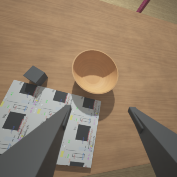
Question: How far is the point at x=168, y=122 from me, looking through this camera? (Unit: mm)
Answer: Somewhere near 273 millimetres.

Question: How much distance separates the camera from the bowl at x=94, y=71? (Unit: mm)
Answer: 254 millimetres.

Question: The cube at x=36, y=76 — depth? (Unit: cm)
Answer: Around 18.4 centimetres.

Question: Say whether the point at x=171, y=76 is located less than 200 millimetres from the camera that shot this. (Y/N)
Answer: N

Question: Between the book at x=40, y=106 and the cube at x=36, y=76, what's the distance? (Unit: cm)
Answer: My estimate is 7.2 centimetres.

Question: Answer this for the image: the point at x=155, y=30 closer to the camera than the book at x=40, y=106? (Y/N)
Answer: N

